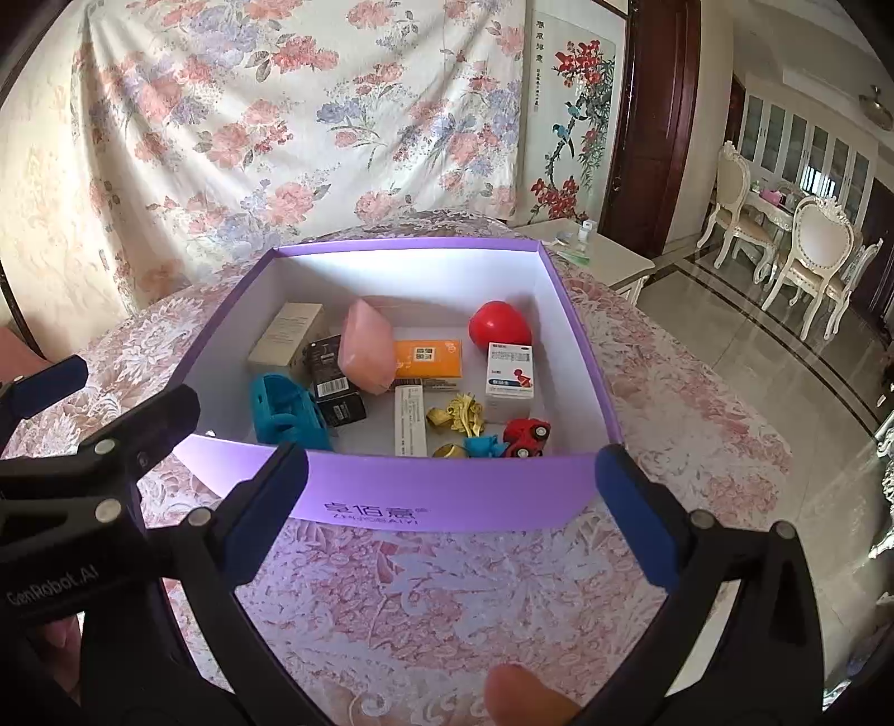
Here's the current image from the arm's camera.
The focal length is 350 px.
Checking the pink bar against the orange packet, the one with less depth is the pink bar.
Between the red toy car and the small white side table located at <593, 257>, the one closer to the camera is the red toy car.
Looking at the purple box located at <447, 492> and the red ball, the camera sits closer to the purple box.
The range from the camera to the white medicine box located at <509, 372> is 29 centimetres.
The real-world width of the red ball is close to 6 centimetres.
